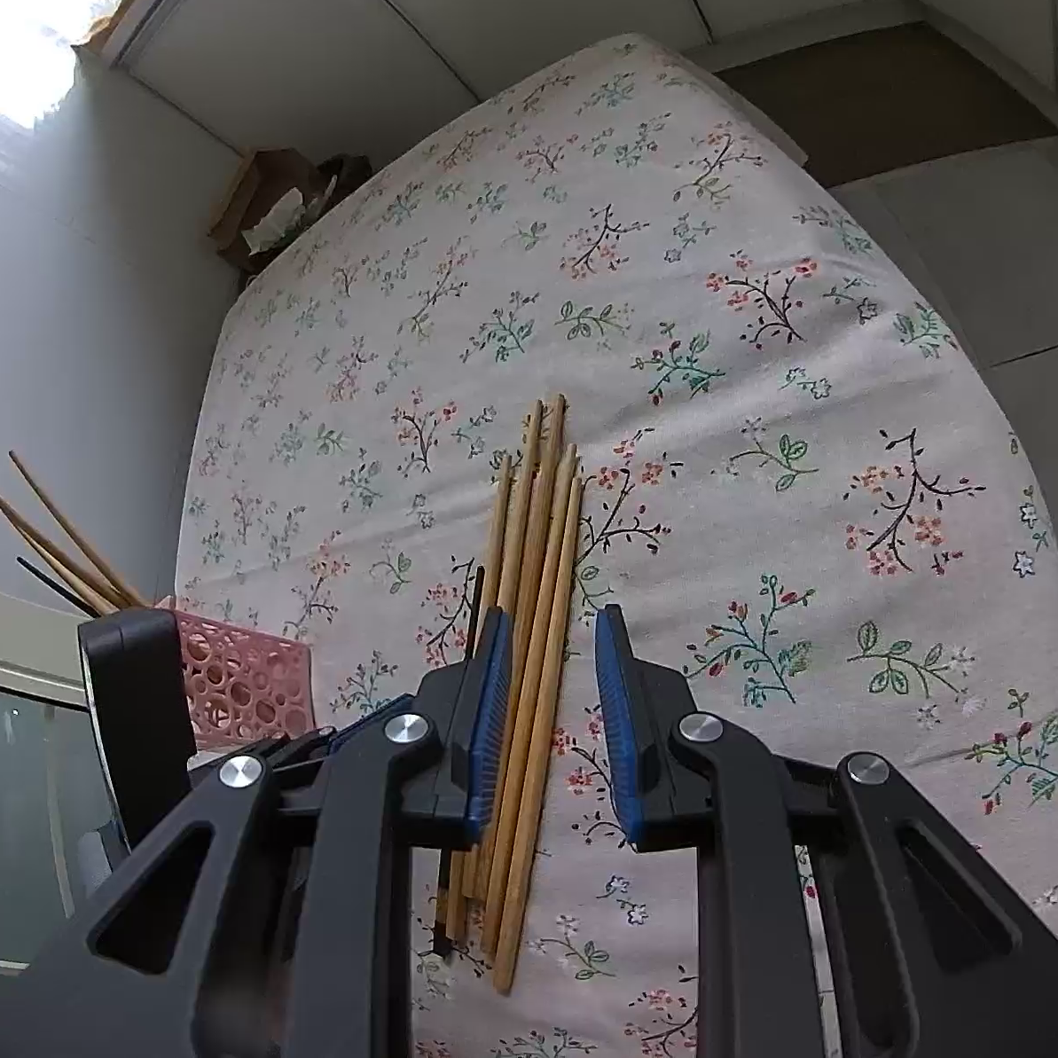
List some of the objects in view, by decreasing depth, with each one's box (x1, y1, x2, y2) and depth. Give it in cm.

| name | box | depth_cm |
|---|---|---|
| brown cardboard box | [209, 149, 332, 274] | 67.0 |
| wooden chopstick | [465, 400, 543, 897] | 25.5 |
| wooden chopstick | [482, 445, 576, 959] | 20.7 |
| wooden chopstick | [445, 460, 513, 942] | 20.3 |

